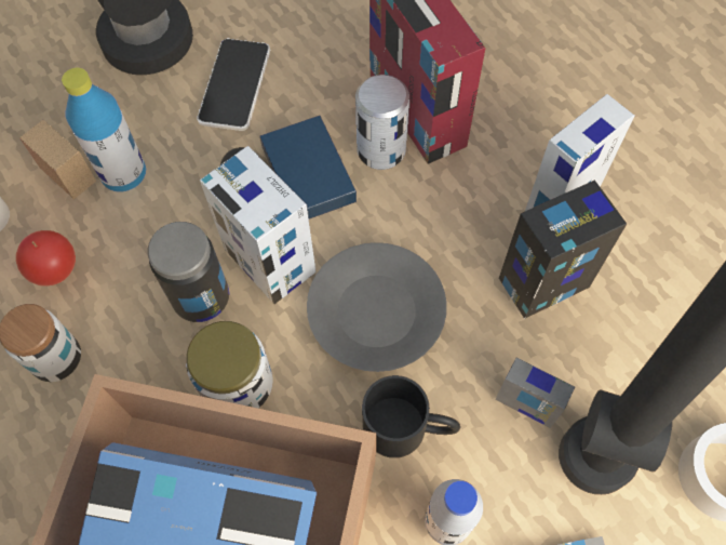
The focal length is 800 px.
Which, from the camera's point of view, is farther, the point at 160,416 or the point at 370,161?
the point at 370,161

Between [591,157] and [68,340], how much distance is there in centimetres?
63.2

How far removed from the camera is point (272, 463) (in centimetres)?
91.1

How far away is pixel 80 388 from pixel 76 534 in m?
0.184

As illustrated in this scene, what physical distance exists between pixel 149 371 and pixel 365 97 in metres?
0.422

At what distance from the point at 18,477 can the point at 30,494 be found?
0.085 feet

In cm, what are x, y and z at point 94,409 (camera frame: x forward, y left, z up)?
(82.2, 27.6, -14.1)

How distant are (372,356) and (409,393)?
2.93 inches

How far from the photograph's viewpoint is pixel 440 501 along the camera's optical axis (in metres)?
0.778

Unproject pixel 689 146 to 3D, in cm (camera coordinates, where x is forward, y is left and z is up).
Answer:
(109.3, -44.0, 16.9)

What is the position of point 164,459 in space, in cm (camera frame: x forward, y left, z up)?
(77.2, 19.1, -18.0)

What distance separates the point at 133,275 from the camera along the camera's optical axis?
3.339 ft

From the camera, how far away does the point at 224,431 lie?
2.946 ft

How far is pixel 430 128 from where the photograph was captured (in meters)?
1.014

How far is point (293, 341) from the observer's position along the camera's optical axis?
3.206ft

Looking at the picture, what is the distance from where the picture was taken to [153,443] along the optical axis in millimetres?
921

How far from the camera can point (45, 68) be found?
1.163 m

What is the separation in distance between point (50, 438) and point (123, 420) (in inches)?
3.78

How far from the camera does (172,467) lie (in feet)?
2.461
